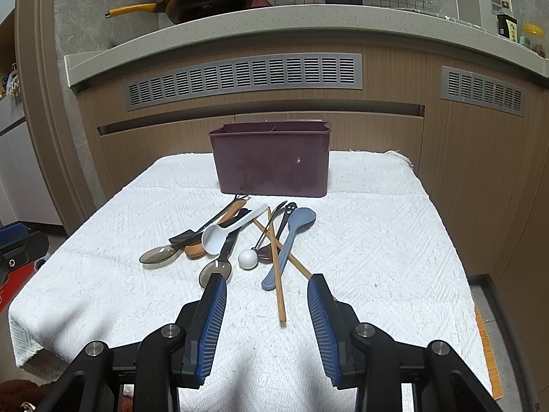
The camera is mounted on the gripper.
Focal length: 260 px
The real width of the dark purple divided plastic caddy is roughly 18 cm.
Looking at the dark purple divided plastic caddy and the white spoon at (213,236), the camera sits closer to the white spoon.
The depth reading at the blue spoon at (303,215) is 34 cm.
